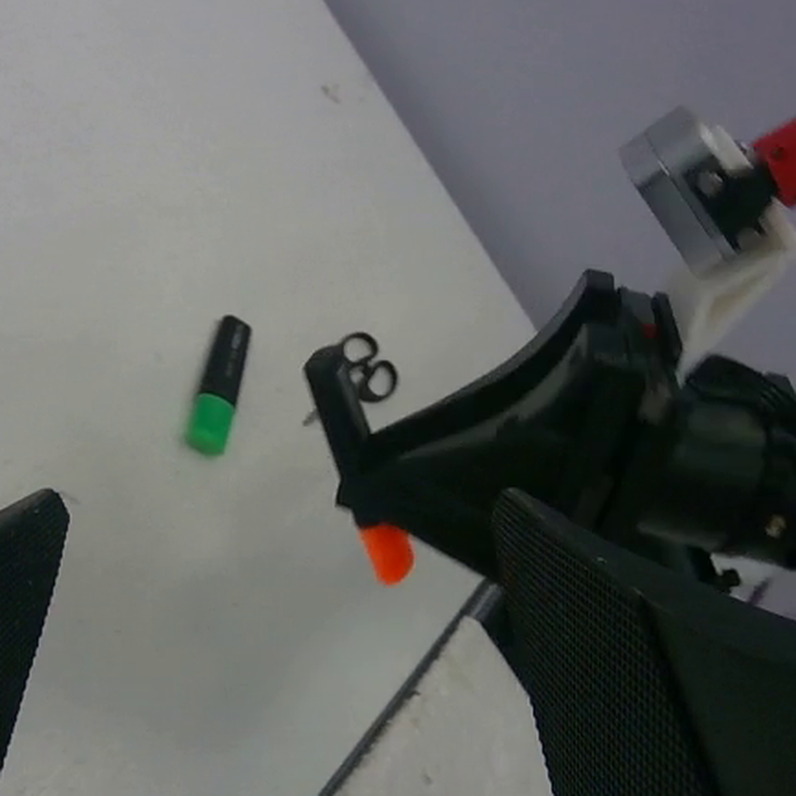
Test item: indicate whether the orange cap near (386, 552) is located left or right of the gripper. For alignment with the orange cap near (386, 552), the direction of travel is right.
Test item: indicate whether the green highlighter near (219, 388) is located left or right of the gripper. For alignment with the green highlighter near (219, 388), the direction of travel is left.
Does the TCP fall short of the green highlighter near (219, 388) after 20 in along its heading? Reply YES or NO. NO
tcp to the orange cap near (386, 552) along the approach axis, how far The gripper's remaining advance to be level with the orange cap near (386, 552) is 3.0 in.
